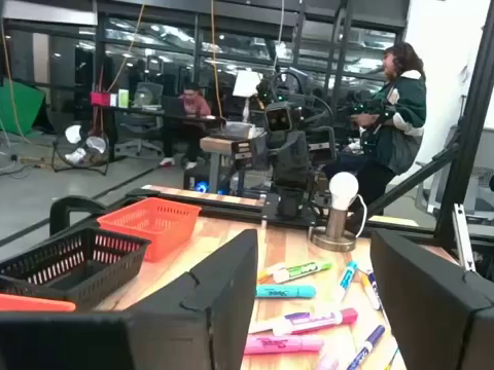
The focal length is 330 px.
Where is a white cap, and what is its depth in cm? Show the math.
Position in the image: (343, 185)
Edge pixels: (343, 172), (343, 210)
Size in pixels = 210 - 172 = 38 px
Physical size: about 7.8 cm
Depth = focal length * physical size / size in pixels = 330 * 7.8 / 38 = 67.7 cm
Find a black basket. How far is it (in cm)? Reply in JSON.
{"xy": [73, 270], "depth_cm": 47.2}
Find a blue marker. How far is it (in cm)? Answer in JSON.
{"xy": [368, 345], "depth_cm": 39.5}
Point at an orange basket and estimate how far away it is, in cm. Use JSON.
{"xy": [157, 220], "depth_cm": 65.9}
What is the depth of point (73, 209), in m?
0.634
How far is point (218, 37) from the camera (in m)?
4.079
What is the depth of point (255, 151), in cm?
58.1
